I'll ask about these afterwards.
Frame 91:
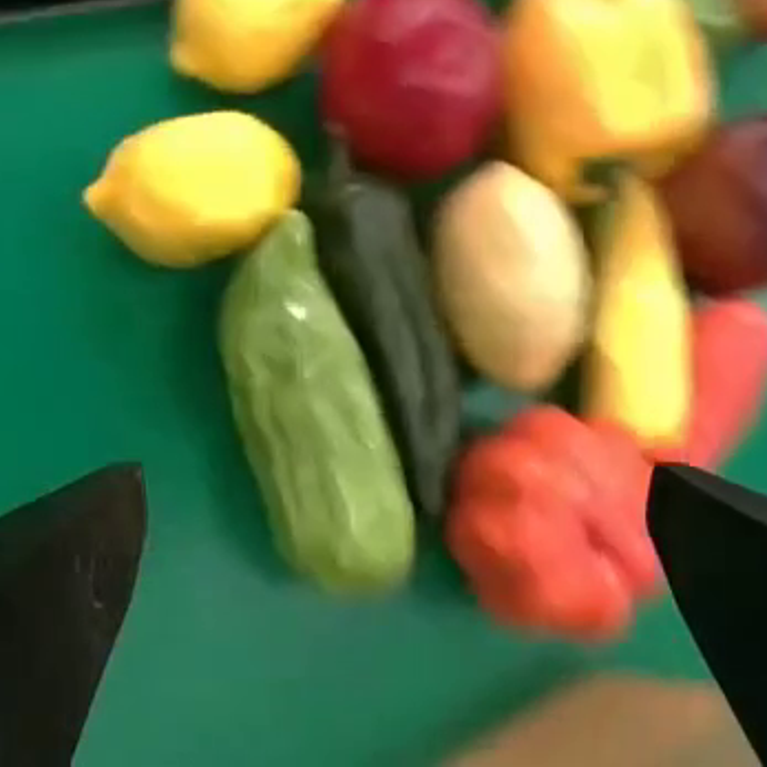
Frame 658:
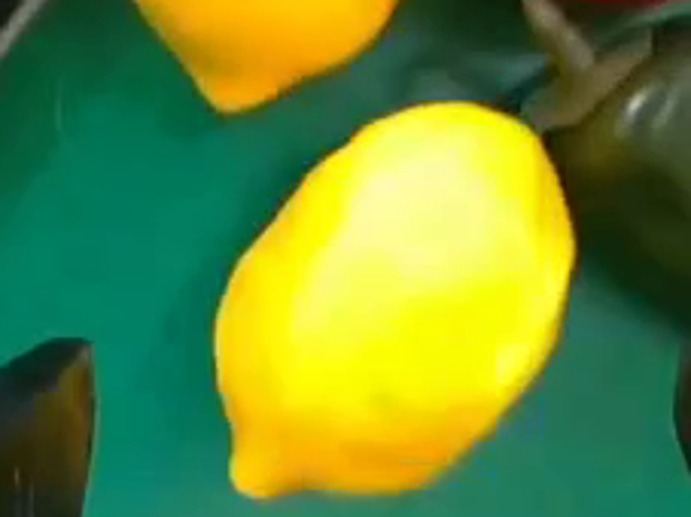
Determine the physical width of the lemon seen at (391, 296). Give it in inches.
The lemon seen at (391, 296): about 2.0in.
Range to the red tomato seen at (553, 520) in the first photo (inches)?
It's about 9.4in away.
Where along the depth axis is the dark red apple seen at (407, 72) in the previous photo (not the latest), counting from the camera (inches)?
I'd estimate 9.5in.
